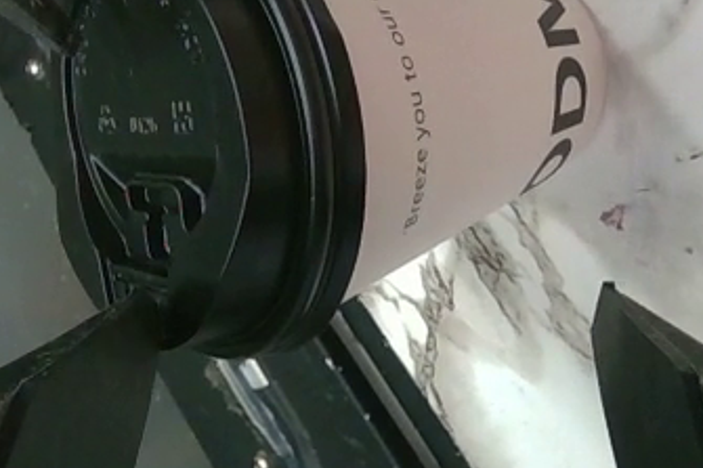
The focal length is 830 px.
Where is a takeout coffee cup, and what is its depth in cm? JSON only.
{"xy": [311, 105], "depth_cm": 13.4}
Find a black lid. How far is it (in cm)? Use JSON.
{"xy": [208, 87], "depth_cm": 13.4}
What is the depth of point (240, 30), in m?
0.133
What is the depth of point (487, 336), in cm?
27.3
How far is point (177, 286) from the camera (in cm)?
14.6
